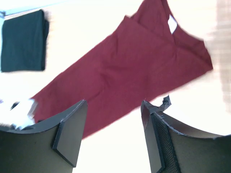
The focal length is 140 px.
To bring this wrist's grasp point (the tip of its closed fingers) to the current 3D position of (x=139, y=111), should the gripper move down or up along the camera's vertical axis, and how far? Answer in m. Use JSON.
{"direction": "down", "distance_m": 0.051}

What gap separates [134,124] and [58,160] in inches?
12.76

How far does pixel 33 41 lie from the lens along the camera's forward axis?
0.53m

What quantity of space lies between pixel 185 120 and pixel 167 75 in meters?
0.12

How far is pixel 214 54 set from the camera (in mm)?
318

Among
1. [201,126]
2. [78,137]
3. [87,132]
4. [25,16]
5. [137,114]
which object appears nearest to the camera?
[78,137]

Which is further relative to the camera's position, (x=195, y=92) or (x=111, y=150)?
(x=111, y=150)

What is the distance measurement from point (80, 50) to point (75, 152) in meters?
0.40

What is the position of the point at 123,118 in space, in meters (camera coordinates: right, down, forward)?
(0.020, 0.092, 0.399)

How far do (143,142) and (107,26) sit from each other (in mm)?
351

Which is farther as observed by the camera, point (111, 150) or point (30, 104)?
point (111, 150)

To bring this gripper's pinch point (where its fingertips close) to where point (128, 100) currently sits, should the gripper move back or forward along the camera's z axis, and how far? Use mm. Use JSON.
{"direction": "forward", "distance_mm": 242}

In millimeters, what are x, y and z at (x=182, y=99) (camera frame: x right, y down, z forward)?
(162, 31, 341)

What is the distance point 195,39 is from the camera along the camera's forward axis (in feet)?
1.09

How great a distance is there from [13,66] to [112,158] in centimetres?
53.6

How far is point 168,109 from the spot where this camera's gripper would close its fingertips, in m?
0.25

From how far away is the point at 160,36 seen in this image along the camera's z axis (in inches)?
14.35

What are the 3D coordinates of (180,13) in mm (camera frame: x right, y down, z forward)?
(161, -182, 350)

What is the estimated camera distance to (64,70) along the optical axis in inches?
19.26

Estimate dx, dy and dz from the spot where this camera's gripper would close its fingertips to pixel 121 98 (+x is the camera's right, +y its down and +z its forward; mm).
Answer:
(18, 17, 251)

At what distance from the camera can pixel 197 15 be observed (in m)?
0.34

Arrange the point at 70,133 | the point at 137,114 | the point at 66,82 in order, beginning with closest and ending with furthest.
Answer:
the point at 70,133 < the point at 137,114 < the point at 66,82

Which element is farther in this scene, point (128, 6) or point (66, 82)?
point (66, 82)

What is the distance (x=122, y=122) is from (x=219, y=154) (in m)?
0.37

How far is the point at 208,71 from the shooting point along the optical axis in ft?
1.06

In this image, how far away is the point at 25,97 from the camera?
56.7 cm

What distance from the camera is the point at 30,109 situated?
336 millimetres
